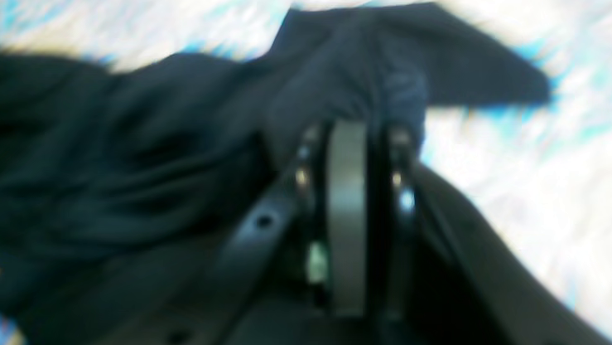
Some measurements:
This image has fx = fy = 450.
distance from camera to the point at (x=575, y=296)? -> Its depth is about 20.8 cm.
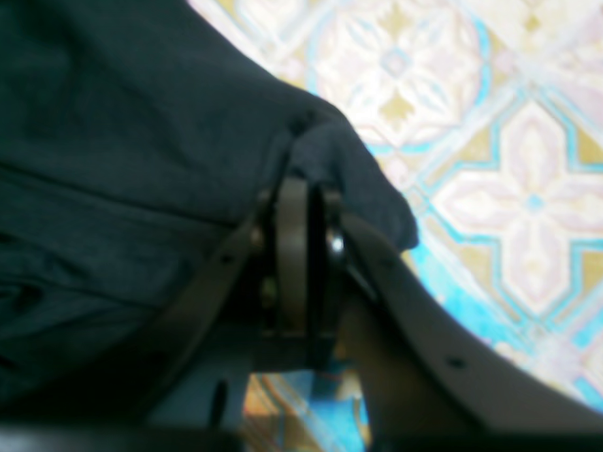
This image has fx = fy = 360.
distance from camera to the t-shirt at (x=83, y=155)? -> Its depth is about 15.5 cm.
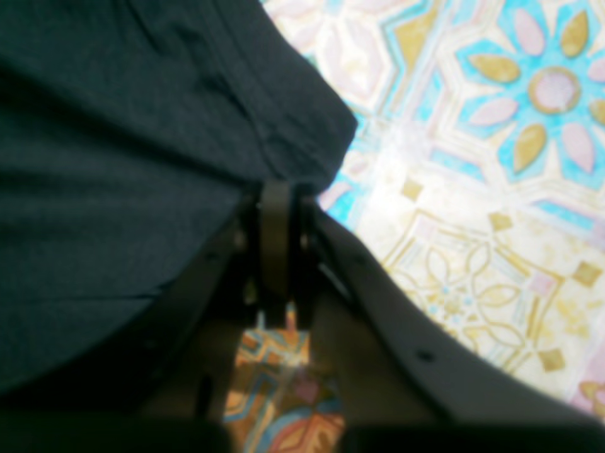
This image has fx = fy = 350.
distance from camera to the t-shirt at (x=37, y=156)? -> Its depth is about 14.1 cm.
